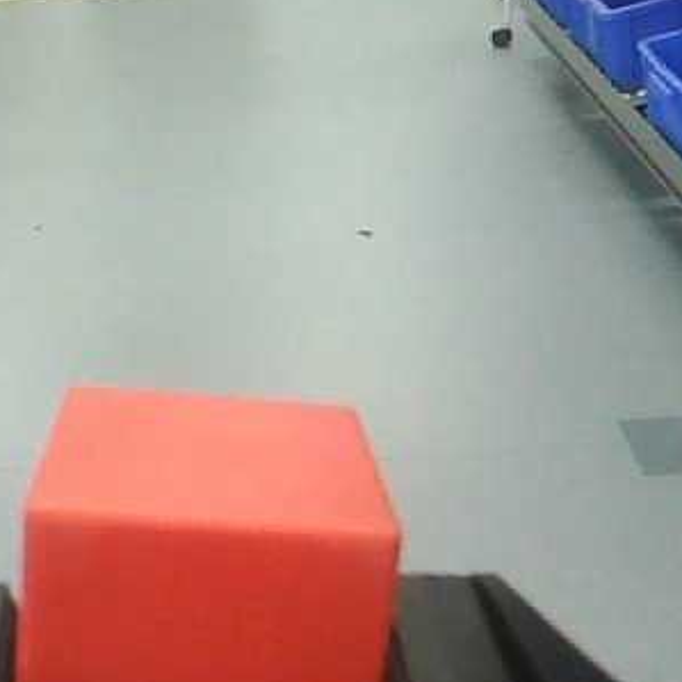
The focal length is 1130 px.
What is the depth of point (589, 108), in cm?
260.9
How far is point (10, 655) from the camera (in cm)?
10.9
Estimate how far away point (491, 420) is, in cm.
170.4
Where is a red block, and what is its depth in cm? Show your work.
Location: (215, 537)
Edge pixels: (24, 602), (390, 629)
Size in pixels = √((390 - 24)² + (629 - 602)²) = 367 px
Actual size ≈ 3.4 cm
Depth = focal length · actual size / size in pixels = 1130 · 3.4 / 367 = 10.5 cm
